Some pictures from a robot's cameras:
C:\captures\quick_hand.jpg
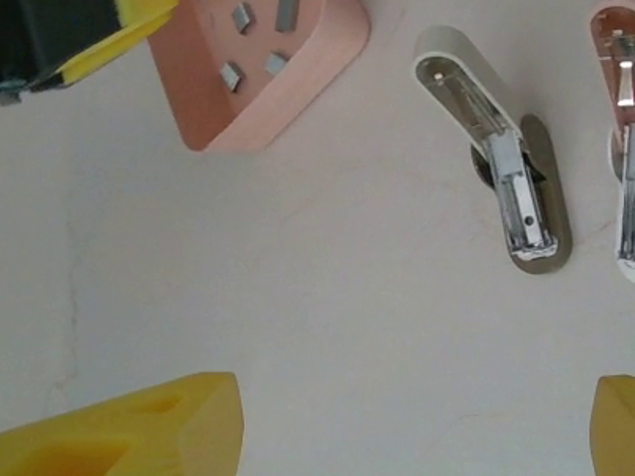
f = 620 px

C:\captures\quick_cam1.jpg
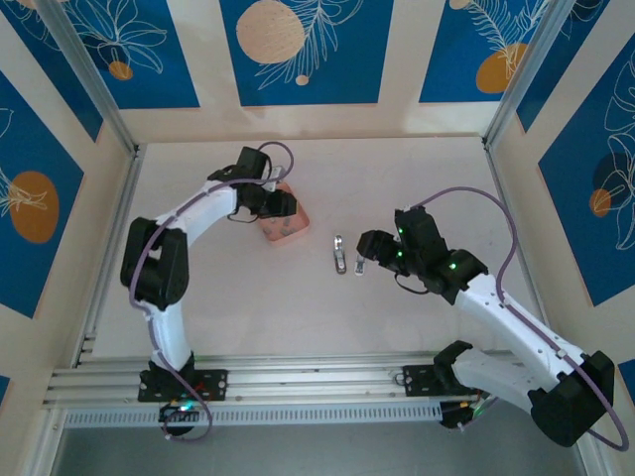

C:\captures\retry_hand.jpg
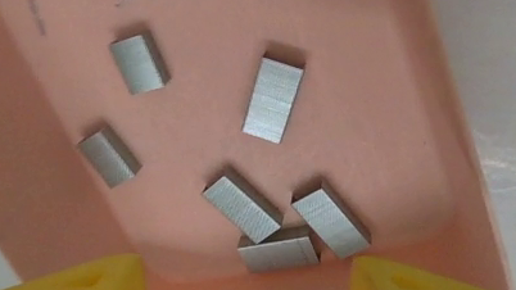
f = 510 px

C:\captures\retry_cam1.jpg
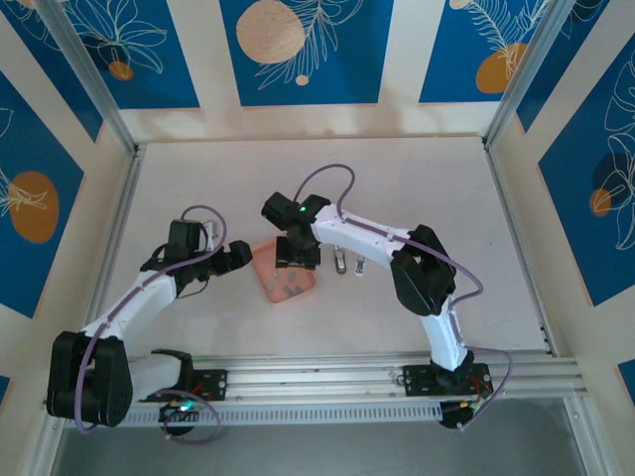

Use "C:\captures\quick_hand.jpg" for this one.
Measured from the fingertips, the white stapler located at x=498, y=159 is 176 mm away.
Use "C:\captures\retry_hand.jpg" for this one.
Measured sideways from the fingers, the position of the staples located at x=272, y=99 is 8 mm right.
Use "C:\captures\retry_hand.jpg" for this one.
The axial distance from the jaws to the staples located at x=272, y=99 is 68 mm.
